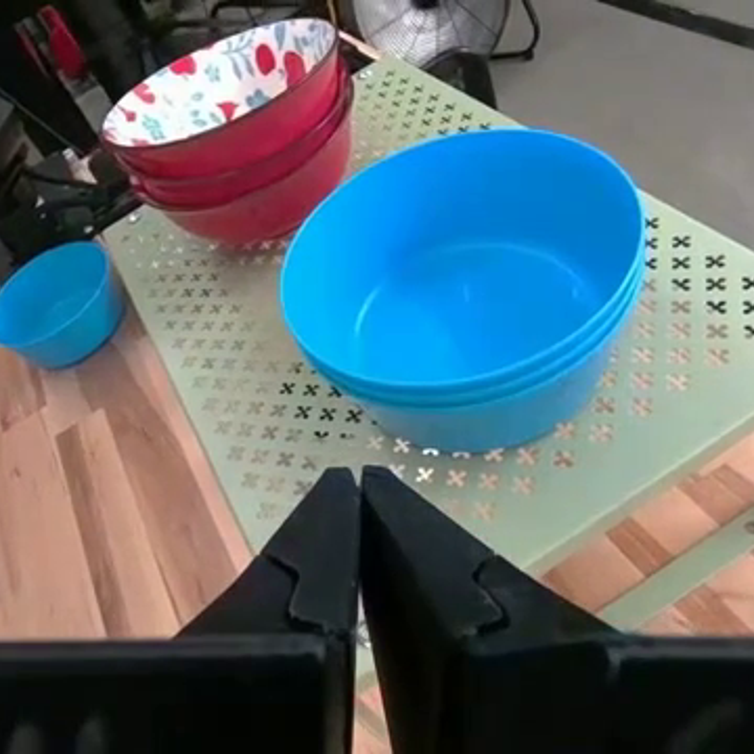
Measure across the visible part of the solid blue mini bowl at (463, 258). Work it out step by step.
Real size ≈ 11.5 cm
Edges: (283, 307), (641, 218)
Size in the image = √((641 - 283)² + (307 - 218)²) = 369 px
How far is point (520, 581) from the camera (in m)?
0.068
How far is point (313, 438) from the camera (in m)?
0.270
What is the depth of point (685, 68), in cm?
176.9
